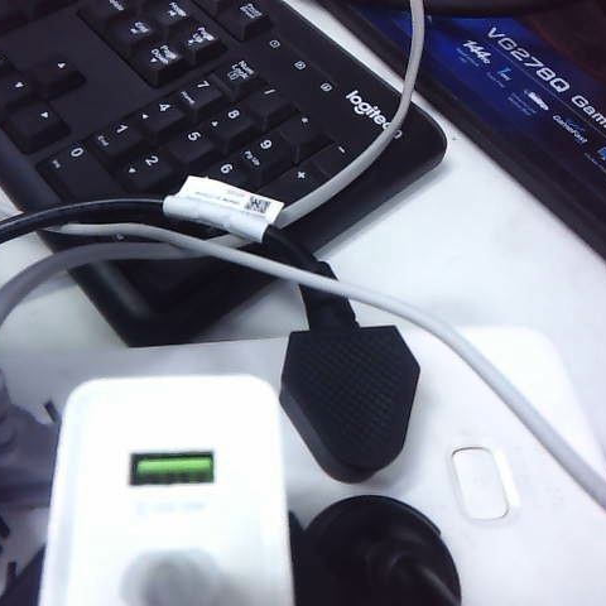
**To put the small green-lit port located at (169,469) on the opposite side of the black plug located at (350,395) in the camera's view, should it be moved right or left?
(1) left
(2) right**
(2) right

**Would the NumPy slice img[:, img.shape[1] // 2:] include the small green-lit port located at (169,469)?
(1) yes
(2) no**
(2) no

